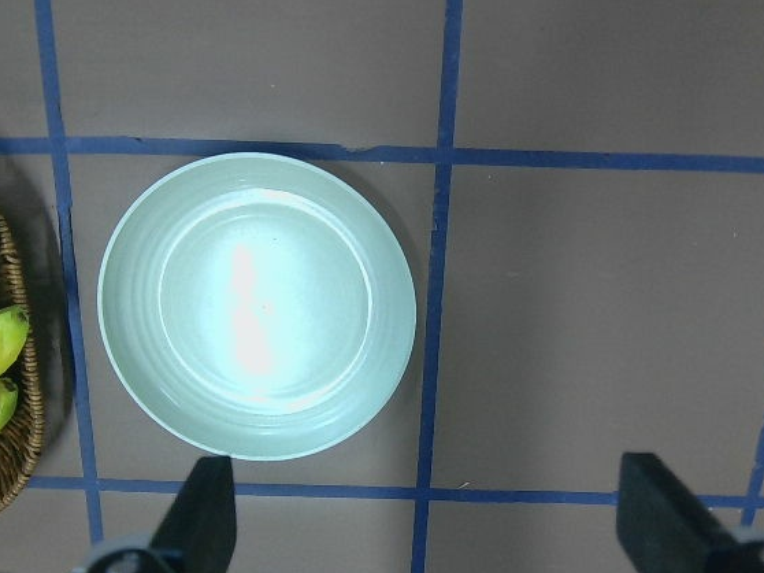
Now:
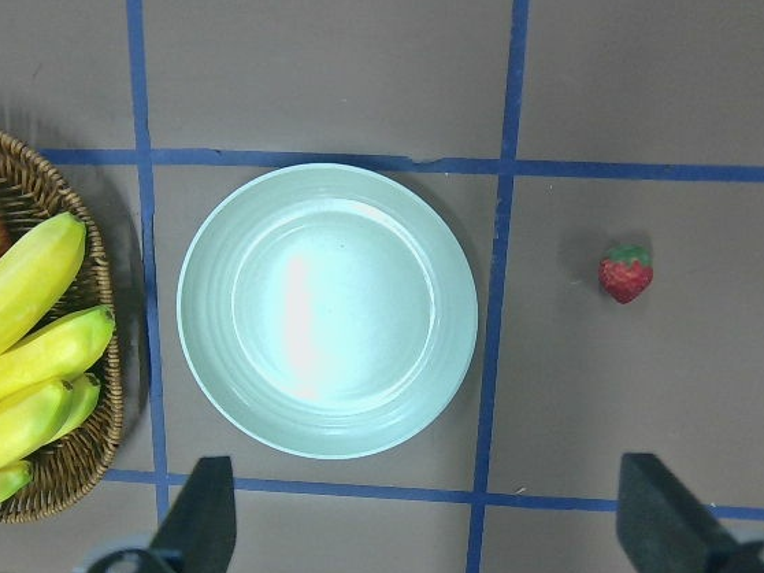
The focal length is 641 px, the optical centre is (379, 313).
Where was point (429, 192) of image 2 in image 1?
[363, 182]
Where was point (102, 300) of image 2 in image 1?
[15, 300]
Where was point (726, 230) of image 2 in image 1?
[665, 220]
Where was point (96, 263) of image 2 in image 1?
[7, 261]
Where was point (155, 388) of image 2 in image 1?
[80, 391]
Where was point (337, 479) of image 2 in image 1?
[276, 479]
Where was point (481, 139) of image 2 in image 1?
[416, 126]
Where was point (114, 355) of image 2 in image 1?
[31, 359]
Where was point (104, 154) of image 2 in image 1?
[15, 142]
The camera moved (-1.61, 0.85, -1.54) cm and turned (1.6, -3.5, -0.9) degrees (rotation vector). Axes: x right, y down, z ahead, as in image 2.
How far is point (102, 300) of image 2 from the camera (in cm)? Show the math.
In image 1: (15, 300)
Lens distortion: small
Corrected for the turn = (15, 300) rotated by (-1.6, 3.5, 0.9) degrees = (65, 313)
Shift in x = 65 - 102 = -37 px
Pixels from centre = 65 - 379 = -314 px
Depth = (focal length * move right - pixels from centre * move ahead) / shift = (641 * (-1.61) - (-314) * (-1.54)) / (-37) = (-1032.01 - 483.56) / (-37) = -1515.57 / (-37) = 41.0 cm
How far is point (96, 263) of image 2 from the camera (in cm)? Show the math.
In image 1: (7, 261)
Lens distortion: small
Corrected for the turn = (7, 261) rotated by (-1.6, 3.5, 0.9) degrees = (59, 275)
Shift in x = 59 - 96 = -37 px
Pixels from centre = 59 - 379 = -320 px
Depth = (focal length * move right - pixels from centre * move ahead) / shift = (641 * (-1.61) - (-320) * (-1.54)) / (-37) = (-1032.01 - 492.8) / (-37) = -1524.81 / (-37) = 41.2 cm
